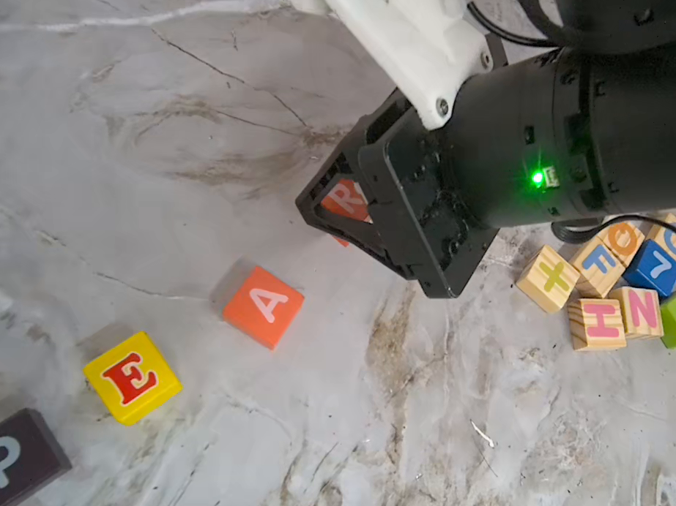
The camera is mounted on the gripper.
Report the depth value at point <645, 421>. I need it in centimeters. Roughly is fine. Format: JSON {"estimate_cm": 29}
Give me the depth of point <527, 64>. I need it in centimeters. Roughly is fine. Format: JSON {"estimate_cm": 17}
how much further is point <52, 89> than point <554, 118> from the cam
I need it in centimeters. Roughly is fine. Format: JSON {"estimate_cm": 14}
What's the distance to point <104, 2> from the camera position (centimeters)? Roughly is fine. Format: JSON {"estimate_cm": 32}
